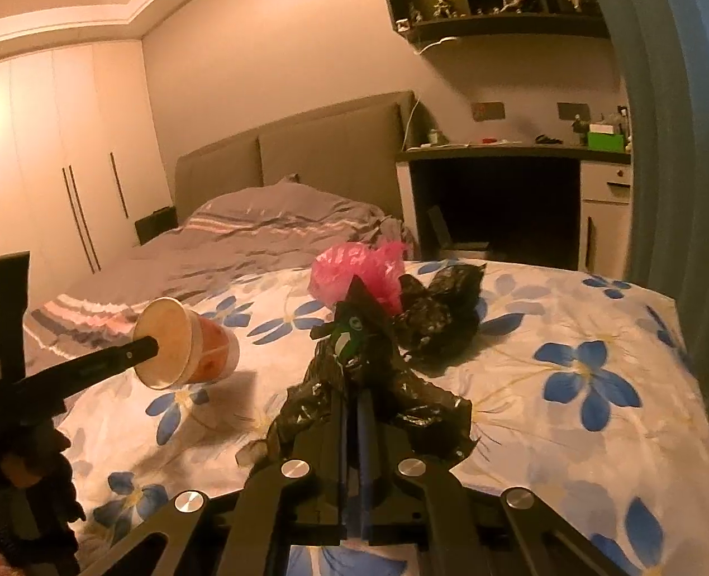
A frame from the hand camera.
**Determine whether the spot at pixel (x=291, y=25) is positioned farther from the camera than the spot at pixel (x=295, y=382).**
Yes.

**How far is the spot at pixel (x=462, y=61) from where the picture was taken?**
The camera is 1.43 meters from the spot at pixel (x=462, y=61).

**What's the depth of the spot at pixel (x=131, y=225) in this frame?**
That's 2.37 meters.

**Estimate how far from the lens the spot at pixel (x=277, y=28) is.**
Estimated at 1.67 meters.

